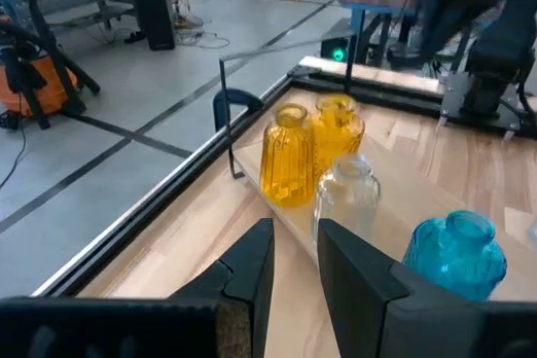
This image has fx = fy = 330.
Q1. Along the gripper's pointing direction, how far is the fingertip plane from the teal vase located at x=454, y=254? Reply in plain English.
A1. Looking down the gripper's axis, the fingertips are behind the teal vase located at x=454, y=254 by 0.096m.

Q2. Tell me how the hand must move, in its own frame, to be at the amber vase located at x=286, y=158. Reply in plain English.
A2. Using the gripper's own axes, the move from the fingertips to the amber vase located at x=286, y=158 is 0.007m right, 0.050m down and 0.247m forward.

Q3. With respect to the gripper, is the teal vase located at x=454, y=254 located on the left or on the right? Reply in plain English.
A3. Aligning the TCP with the teal vase located at x=454, y=254 requires a shift to the right.

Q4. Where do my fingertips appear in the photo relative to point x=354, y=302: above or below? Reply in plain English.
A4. In the photo, the fingertips are above point x=354, y=302.

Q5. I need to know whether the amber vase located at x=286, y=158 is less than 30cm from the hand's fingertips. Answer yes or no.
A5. yes

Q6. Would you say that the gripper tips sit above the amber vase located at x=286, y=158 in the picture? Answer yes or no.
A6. No.

